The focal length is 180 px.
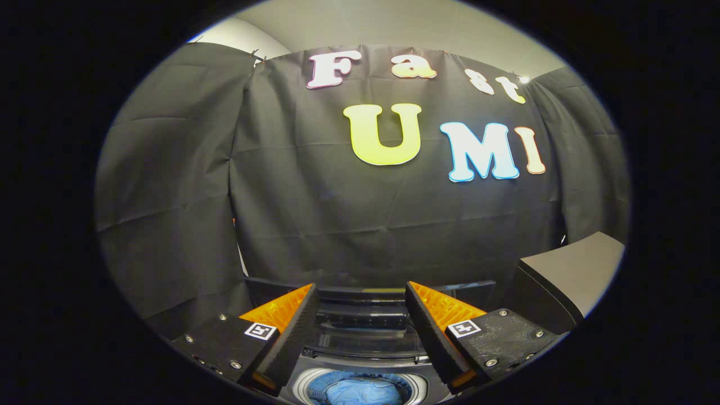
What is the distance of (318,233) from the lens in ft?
2.264

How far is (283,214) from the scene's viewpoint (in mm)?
644

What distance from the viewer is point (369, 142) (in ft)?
2.272

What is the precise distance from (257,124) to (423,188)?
0.750 meters

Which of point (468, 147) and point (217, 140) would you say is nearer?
point (217, 140)

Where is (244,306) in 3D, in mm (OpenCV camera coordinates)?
(-471, 430, 504)

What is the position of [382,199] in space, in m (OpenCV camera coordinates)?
(0.069, -0.045, 0.719)

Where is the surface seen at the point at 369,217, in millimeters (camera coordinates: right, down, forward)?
(18, 33, 718)

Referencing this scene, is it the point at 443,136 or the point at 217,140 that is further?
the point at 443,136

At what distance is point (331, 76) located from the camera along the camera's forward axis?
63.1 centimetres

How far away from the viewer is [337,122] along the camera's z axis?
671 mm

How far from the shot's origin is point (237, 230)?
57.6cm

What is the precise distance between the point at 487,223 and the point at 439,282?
38.1 cm

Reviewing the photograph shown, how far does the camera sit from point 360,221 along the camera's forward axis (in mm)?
715

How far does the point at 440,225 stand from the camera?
2.368ft

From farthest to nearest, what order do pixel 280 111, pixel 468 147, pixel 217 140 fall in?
pixel 468 147, pixel 280 111, pixel 217 140

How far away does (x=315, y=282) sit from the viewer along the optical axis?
2.290 ft

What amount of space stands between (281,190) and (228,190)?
0.216 meters

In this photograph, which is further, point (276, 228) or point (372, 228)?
point (372, 228)

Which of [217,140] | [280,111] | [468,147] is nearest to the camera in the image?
[217,140]

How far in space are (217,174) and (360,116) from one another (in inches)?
24.41

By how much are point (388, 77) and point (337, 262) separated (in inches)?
39.20

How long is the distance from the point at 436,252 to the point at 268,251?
27.11 inches
